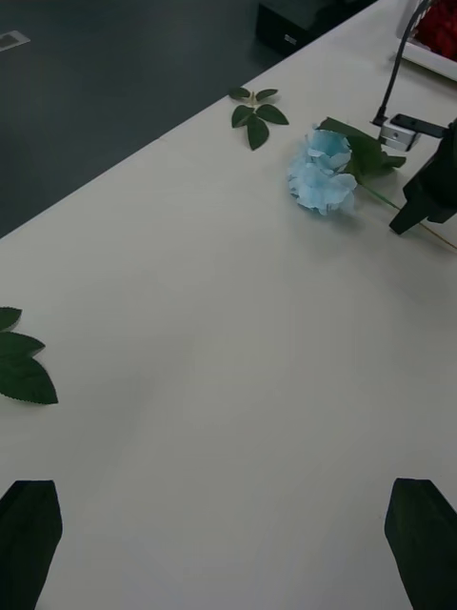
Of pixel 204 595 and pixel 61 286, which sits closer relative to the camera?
pixel 204 595

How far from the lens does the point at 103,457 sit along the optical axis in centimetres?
33.8

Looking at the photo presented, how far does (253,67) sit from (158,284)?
2177 millimetres

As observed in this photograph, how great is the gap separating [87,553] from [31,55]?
2478mm

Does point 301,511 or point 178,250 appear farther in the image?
point 178,250

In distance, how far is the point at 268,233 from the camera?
0.490 metres

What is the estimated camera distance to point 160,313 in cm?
41.7

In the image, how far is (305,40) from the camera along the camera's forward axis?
2.029 m

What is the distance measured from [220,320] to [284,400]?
0.362ft

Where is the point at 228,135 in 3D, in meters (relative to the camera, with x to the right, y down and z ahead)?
(0.003, -0.267, 0.585)

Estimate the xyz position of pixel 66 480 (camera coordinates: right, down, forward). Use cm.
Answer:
(-14.1, 15.5, 32.6)

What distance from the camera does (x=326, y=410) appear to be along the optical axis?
377 mm

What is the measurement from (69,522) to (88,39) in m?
2.585

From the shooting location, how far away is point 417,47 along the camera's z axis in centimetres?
70.5

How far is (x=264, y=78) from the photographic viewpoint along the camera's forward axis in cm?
67.8

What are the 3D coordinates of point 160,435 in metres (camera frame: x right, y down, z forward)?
(-0.062, 0.123, 0.352)

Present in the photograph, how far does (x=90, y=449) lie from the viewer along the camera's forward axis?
34.0 cm

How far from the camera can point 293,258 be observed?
0.472 metres

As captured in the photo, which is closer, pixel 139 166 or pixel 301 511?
pixel 301 511

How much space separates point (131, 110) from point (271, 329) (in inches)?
71.83

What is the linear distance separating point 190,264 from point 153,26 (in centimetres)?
249.6

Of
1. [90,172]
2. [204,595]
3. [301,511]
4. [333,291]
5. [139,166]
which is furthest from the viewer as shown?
[90,172]

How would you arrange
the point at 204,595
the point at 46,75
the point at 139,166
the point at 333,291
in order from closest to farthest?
the point at 204,595 → the point at 333,291 → the point at 139,166 → the point at 46,75
